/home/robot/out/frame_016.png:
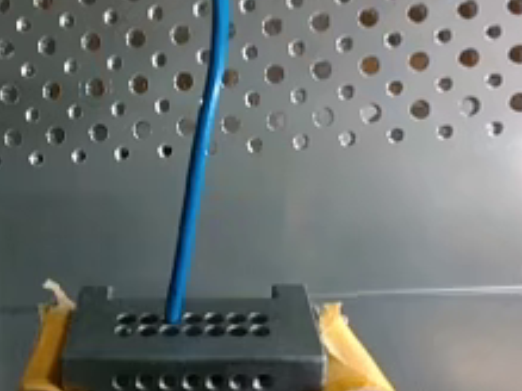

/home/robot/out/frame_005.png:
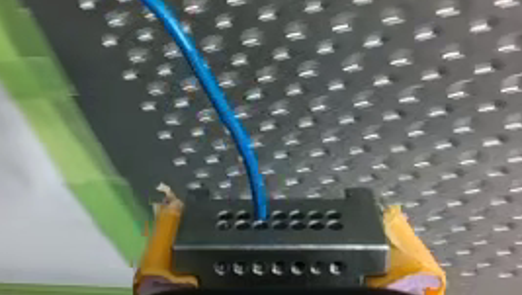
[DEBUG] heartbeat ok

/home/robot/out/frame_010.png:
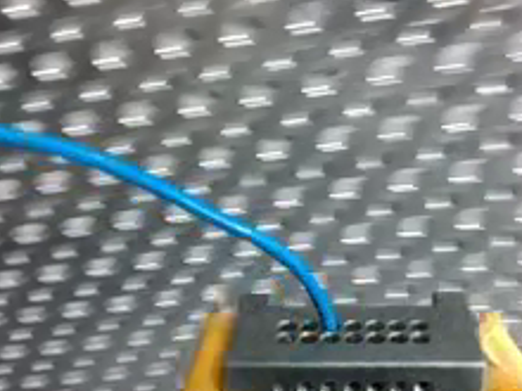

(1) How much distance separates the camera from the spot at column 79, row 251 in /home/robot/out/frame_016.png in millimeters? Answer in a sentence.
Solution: The spot at column 79, row 251 in /home/robot/out/frame_016.png lies at roughly 323 millimeters from the camera.
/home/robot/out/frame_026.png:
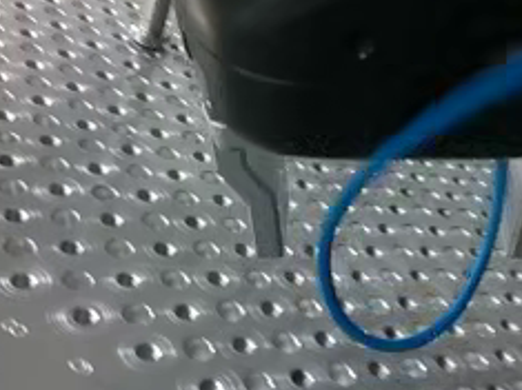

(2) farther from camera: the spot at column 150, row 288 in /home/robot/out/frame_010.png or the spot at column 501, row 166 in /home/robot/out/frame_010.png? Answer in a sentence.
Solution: As for the spot at column 150, row 288 in /home/robot/out/frame_010.png and the spot at column 501, row 166 in /home/robot/out/frame_010.png, the farther away is the spot at column 150, row 288 in /home/robot/out/frame_010.png.
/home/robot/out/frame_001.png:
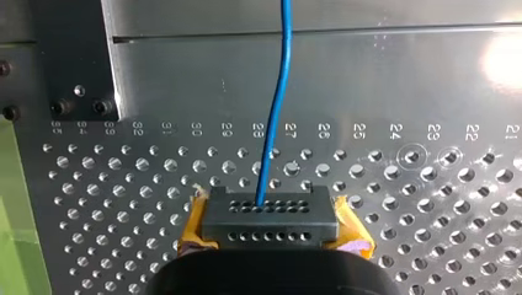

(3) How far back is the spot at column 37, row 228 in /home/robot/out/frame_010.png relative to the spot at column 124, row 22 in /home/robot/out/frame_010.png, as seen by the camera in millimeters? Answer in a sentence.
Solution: Subtracting the depth of the spot at column 124, row 22 in /home/robot/out/frame_010.png from that of the spot at column 37, row 228 in /home/robot/out/frame_010.png gives 56 millimeters.
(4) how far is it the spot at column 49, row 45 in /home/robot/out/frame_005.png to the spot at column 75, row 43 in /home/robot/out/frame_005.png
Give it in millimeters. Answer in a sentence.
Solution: Measured point to point, the spot at column 49, row 45 in /home/robot/out/frame_005.png and the spot at column 75, row 43 in /home/robot/out/frame_005.png are 15 millimeters apart.
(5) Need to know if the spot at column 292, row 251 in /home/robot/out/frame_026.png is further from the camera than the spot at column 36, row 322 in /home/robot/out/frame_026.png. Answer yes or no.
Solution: Yes.
